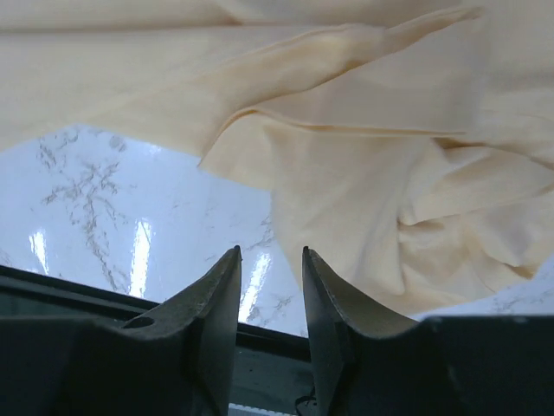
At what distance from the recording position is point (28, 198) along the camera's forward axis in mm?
290

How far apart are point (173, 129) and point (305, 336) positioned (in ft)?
0.862

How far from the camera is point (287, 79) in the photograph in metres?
0.228

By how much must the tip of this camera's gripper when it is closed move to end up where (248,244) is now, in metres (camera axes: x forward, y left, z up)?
(0.161, 0.022, -0.012)

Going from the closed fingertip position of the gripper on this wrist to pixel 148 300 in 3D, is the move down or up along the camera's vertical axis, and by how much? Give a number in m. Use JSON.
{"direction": "down", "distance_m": 0.075}

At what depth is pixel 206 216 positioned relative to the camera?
29.5 centimetres

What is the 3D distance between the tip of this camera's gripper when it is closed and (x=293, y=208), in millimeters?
117

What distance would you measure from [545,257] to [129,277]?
0.394 meters

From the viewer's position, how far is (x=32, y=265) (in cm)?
33.3

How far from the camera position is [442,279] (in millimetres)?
303

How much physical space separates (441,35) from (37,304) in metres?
0.446

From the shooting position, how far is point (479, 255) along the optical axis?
29.3 cm

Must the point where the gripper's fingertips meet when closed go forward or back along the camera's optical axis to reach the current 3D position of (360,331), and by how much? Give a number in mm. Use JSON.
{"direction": "back", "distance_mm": 87}

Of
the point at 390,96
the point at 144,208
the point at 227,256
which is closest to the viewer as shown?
the point at 227,256

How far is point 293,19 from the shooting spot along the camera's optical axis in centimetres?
21.0

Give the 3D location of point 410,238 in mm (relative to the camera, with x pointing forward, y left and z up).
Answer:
(285, -114, -25)

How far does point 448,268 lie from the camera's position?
30.0 cm

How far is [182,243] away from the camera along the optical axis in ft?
1.022

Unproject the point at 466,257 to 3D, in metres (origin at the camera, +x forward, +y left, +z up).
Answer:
(0.294, -0.167, -0.043)

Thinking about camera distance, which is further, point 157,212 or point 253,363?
point 253,363

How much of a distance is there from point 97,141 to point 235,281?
196 mm

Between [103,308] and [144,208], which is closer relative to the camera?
[144,208]

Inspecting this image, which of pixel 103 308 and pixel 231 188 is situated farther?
pixel 103 308

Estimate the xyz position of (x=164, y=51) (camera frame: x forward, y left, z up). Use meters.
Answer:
(0.221, 0.073, 0.103)

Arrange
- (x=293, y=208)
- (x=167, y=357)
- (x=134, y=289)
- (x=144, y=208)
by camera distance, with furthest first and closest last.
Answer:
(x=134, y=289) → (x=144, y=208) → (x=293, y=208) → (x=167, y=357)

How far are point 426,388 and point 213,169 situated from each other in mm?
233

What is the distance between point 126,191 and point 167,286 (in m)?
0.111
